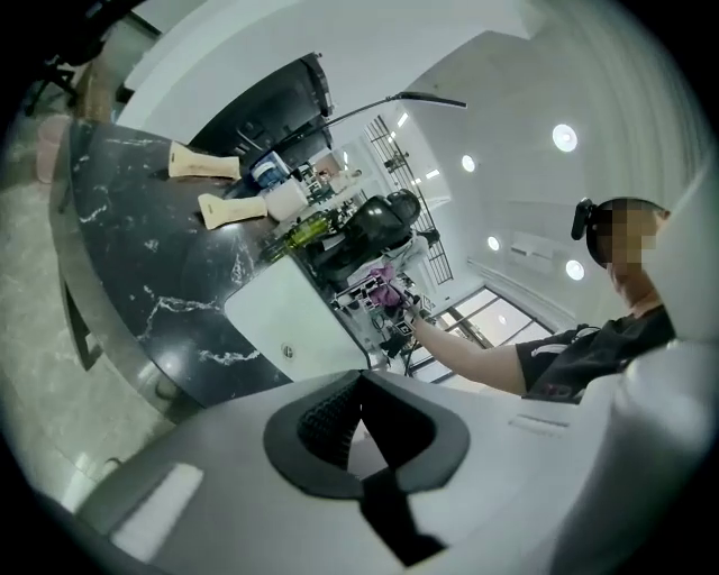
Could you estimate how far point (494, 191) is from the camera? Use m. about 3.75 m
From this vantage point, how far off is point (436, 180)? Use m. about 5.14 m
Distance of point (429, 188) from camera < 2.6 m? no
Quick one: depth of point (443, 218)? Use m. about 5.61 m
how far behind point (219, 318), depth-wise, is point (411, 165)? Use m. about 4.73 m
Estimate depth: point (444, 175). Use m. about 5.00 m
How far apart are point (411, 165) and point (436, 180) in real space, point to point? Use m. about 1.06 m
